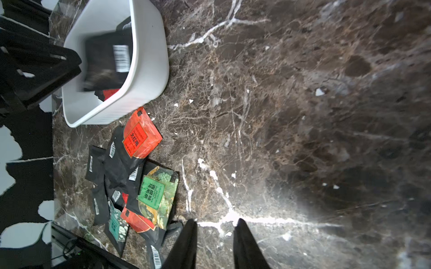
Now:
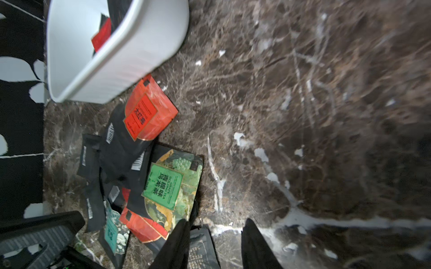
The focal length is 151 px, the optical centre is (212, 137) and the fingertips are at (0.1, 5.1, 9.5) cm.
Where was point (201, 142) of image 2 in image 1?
[177, 162]
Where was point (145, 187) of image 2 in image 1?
[139, 193]
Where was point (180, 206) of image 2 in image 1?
[162, 207]
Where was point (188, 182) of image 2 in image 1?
[169, 191]
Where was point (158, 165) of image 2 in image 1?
[148, 177]
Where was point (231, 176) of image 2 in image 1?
[196, 188]
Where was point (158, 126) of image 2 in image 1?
[148, 148]
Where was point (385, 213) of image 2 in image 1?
[273, 214]
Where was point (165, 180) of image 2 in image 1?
[153, 188]
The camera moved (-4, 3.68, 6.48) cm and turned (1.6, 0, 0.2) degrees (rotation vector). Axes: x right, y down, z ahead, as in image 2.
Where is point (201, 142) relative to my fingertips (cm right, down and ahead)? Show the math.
In image 1: (177, 162)
Lens distortion: small
With the camera's turn undone = (177, 162) rotated by (-1.6, 0, -0.2) degrees = (177, 166)
Shift in x = 177 − 201 = -24 px
Pixels from centre = 177 − 212 = -35 px
Depth = (focal length × move right − pixels from centre × move ahead) / shift = (151 × (-4) − (-35) × 6.48) / (-24) = (-604 − (-226.8)) / (-24) = -377.2 / (-24) = 15.7 cm
Right of the camera = (x − centre x) × depth / focal length = (201 − 212) × 15.7 / 151 = -1.1 cm
Down from the camera = (y − centre y) × depth / focal length = (142 − 137) × 15.7 / 151 = 0.5 cm
Offset = (right, down, depth) − fingertips = (-1.1, 0.5, 15.7) − (0.1, 5.1, 9.5) = (-1.2, -4.6, 6.2) cm
Between the fingers? no
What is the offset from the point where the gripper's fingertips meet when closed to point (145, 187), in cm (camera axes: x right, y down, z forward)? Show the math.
In image 1: (139, 193)
Lens distortion: small, but non-square pixels can throw off triangulation
Depth ≈ 17.8 cm
Right of the camera ≈ -8.0 cm
Down from the camera ≈ 5.5 cm
Offset = (right, down, depth) − fingertips = (-8.0, 5.5, 17.8) − (0.1, 5.1, 9.5) = (-8.1, 0.4, 8.3) cm
Between the fingers? no
